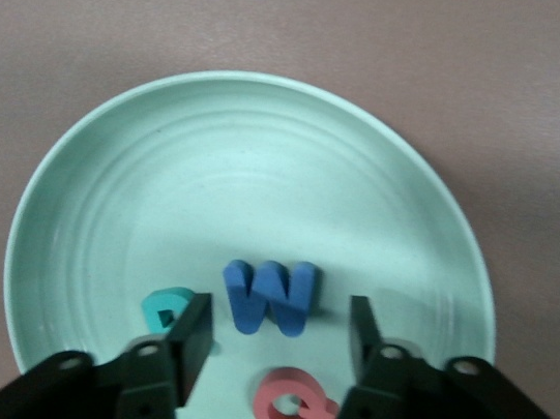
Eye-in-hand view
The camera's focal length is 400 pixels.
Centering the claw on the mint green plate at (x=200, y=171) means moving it 4 centimeters left and 6 centimeters up.
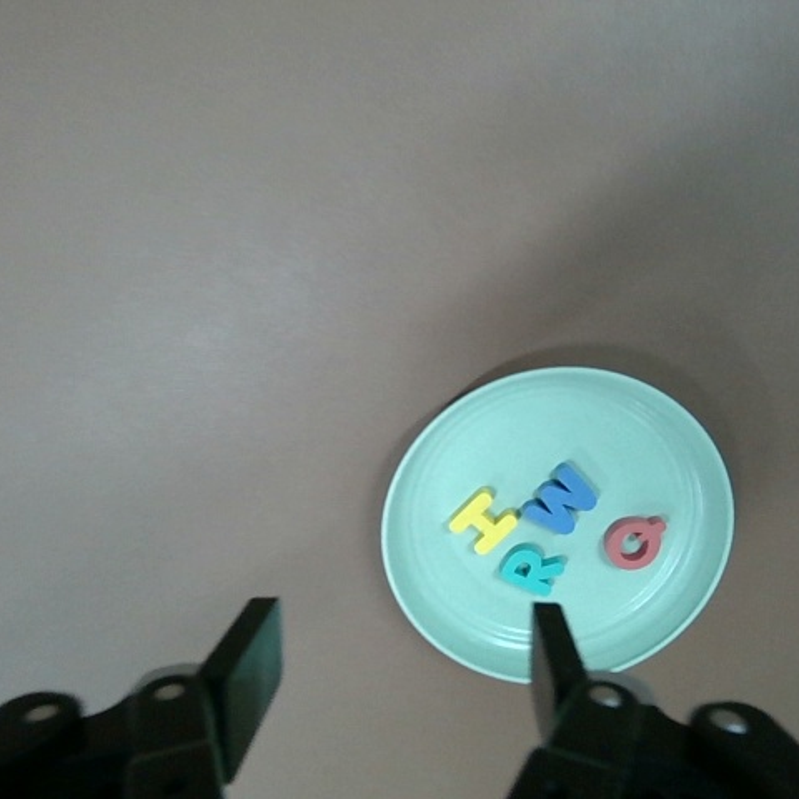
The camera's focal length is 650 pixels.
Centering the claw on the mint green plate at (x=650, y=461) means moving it 13 centimeters right and 1 centimeter up.
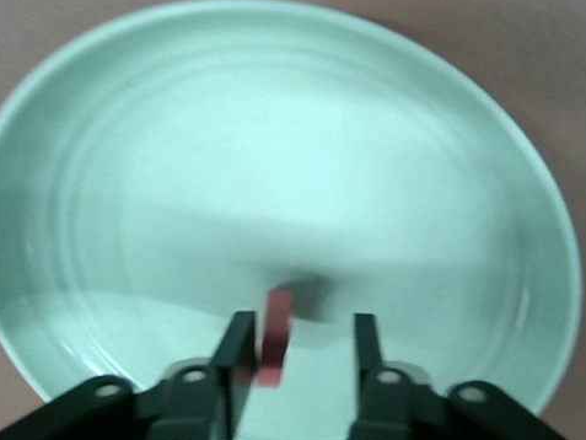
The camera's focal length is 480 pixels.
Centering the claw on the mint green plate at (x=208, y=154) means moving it 3 centimeters left and 7 centimeters up.
